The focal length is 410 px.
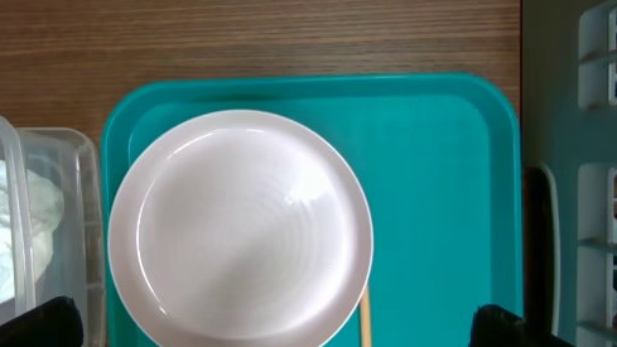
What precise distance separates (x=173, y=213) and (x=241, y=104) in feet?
0.314

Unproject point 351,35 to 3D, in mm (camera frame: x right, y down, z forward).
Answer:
(32, -104, 313)

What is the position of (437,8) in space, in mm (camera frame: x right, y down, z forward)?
(97, -126, 319)

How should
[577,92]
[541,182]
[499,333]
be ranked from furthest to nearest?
[541,182], [577,92], [499,333]

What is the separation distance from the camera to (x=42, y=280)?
0.913ft

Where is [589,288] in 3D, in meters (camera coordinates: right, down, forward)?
(0.178, 0.073, 0.271)

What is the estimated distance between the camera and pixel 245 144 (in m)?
0.299

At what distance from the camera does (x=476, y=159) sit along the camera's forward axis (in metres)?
0.320

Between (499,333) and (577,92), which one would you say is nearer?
(499,333)

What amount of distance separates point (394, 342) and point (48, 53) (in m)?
0.340

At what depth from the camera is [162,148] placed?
28.2 centimetres

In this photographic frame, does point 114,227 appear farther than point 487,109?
No

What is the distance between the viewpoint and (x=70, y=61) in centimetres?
29.4

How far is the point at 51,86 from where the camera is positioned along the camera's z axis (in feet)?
0.960

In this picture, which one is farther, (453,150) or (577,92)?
(453,150)

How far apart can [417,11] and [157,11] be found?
0.196 metres

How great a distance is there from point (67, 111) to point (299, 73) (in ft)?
0.579

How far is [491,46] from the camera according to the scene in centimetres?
32.4

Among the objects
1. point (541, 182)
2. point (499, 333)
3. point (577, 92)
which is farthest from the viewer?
point (541, 182)

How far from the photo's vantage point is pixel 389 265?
315 millimetres

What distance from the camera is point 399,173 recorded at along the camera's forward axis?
1.033 ft

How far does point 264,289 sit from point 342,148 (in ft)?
0.396

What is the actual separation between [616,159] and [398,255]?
14.7 centimetres
